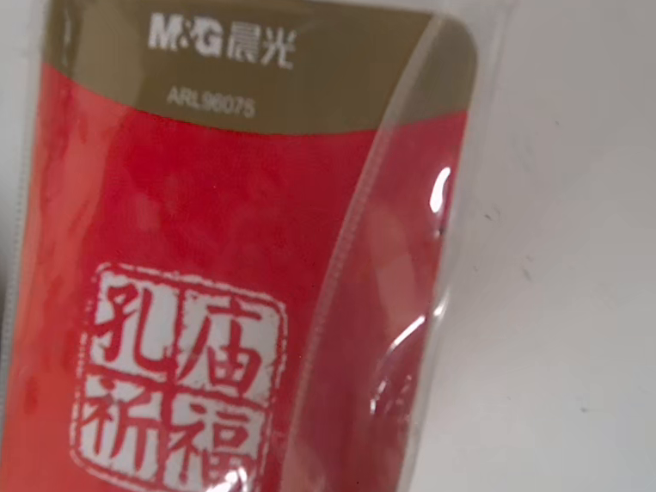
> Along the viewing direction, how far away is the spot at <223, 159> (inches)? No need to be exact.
4
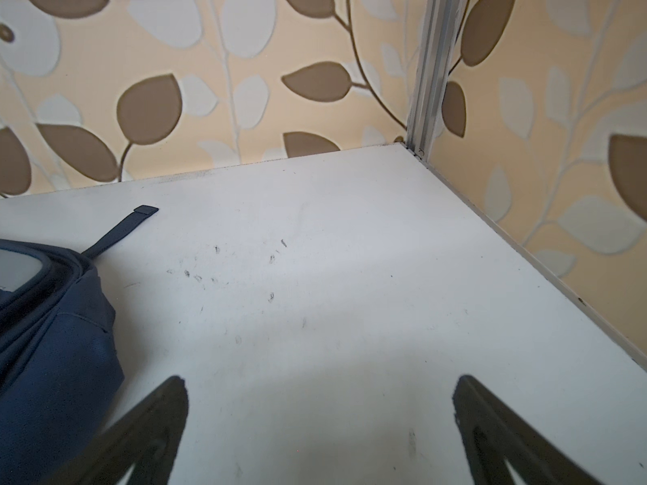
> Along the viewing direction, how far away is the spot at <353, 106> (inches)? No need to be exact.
18
